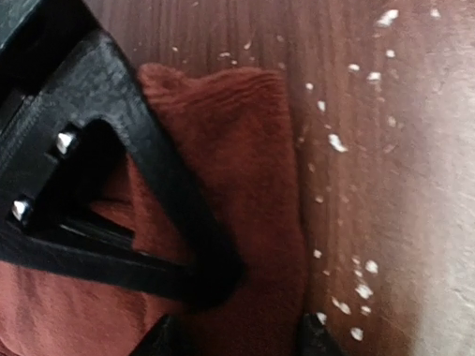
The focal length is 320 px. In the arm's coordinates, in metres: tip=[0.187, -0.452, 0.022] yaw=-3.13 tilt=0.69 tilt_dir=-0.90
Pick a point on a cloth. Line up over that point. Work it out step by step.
Cloth: pixel (63, 329)
Going straight down, the gripper lands at: (238, 331)
Offset right in the image ~ -0.094 m
Offset up in the image ~ -0.024 m
Image right, in the arm's axes = (cos(yaw), sin(yaw)) = (cos(-3.13), sin(-3.13)) = (-1.000, -0.012)
Image up, in the arm's axes = (-sin(yaw), cos(yaw)) = (0.012, -1.000)
Move = offset right * image right + offset up * image up = -0.094 * (-1.000, -0.012) + (-0.024) * (0.012, -1.000) = (0.094, 0.025) m
Goal = tip + move = (0.187, -0.452) + (0.094, 0.025) = (0.281, -0.427) m
Length of the move = sqrt(0.094**2 + 0.025**2) = 0.097 m
Lined up before the move (within 0.02 m)? 0.097 >= 0.02, so no
